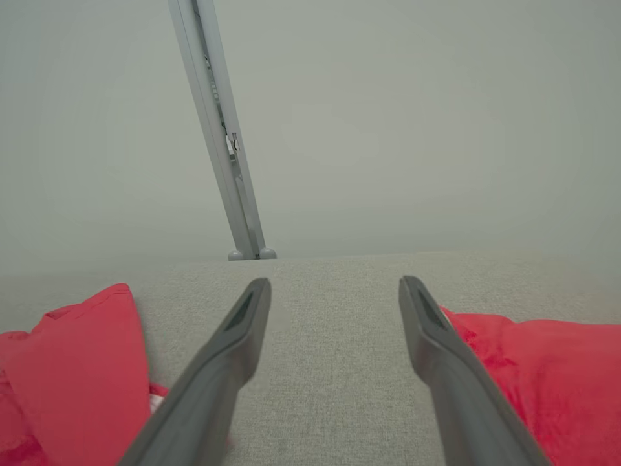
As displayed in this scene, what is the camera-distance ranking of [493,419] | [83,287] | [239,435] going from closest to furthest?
[493,419] < [239,435] < [83,287]

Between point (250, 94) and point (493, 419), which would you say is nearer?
point (493, 419)

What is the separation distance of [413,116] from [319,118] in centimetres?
17.6

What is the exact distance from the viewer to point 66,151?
71.7cm

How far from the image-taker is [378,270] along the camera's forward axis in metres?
0.406

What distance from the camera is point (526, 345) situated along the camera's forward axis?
0.228 meters

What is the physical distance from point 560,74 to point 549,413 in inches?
23.06

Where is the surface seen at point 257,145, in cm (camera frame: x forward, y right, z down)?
(66.5, -10.7, -17.9)

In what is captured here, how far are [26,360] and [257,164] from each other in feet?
1.650

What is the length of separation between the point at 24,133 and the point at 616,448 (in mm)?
1023

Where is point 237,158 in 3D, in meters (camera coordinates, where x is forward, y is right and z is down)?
(0.684, -0.152, -0.156)

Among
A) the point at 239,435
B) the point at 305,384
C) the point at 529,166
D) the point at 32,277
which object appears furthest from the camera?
the point at 529,166

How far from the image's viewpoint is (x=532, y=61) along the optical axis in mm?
516

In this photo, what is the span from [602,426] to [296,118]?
600mm

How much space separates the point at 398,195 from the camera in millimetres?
666

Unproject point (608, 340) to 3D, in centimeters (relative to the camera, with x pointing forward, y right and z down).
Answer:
(23.6, 23.8, 8.6)

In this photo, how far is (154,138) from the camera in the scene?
0.679 meters

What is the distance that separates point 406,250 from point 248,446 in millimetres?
576

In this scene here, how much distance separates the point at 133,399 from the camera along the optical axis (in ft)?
0.791

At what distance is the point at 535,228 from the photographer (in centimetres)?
64.9

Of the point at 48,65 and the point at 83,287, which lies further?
the point at 48,65

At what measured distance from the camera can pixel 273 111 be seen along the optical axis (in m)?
0.628

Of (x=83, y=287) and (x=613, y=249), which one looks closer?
(x=83, y=287)
